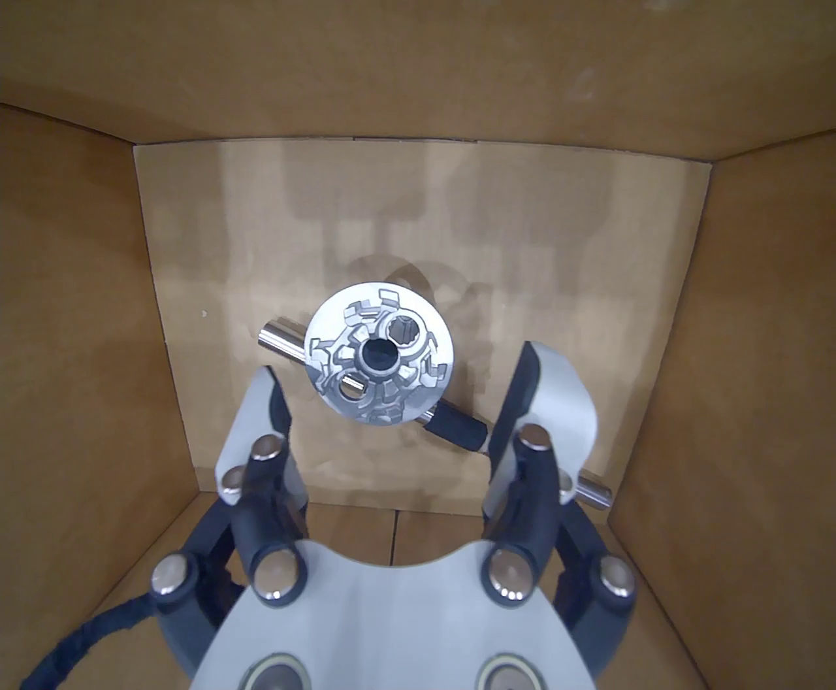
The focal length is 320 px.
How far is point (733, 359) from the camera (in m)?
0.13
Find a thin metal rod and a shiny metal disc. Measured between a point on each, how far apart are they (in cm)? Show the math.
Thin metal rod: pixel (279, 338), depth ≈ 16.3 cm
Shiny metal disc: pixel (361, 374), depth ≈ 12.3 cm
Gap in the image plane ≈ 5.1 cm
Depth gap = 16.3 - 12.3 = 4.0 cm
Distance = √(gap in the image plane² + depth gap²) = √(5.1² + 4.0²) = 6.5 cm
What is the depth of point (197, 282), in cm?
16.9
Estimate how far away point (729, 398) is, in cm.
13.1
